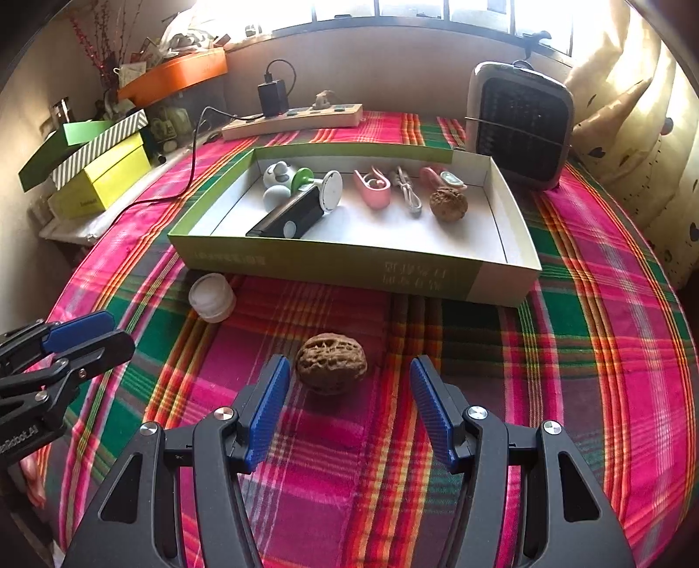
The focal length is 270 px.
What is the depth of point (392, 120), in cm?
38.7
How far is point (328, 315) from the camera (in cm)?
15.1
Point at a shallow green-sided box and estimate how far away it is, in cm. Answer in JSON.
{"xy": [332, 262], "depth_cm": 14.5}
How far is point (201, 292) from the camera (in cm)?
14.5
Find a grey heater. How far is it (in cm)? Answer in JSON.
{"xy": [520, 127], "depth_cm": 18.5}
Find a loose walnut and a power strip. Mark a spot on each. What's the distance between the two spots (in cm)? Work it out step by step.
Loose walnut: at (331, 363), depth ~ 10.6 cm
Power strip: at (297, 118), depth ~ 36.6 cm
Gap in the image plane ~ 32.0 cm
Depth gap = 36.6 - 10.6 = 26.0 cm
Total distance = sqrt(gap in the image plane**2 + depth gap**2) = sqrt(32.0**2 + 26.0**2) = 41.2 cm
